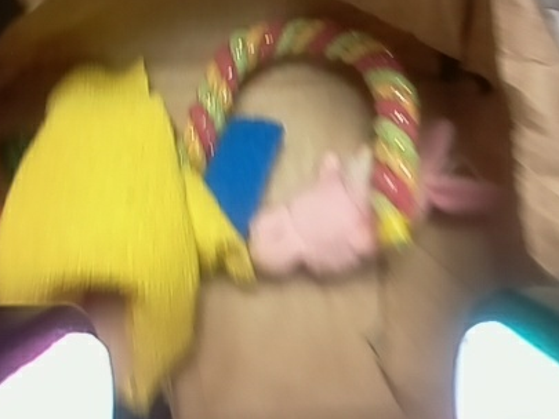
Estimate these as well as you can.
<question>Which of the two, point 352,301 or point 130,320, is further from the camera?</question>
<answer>point 352,301</answer>
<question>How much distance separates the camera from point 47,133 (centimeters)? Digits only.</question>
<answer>17.0</answer>
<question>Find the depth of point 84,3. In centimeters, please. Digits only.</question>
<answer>17.9</answer>
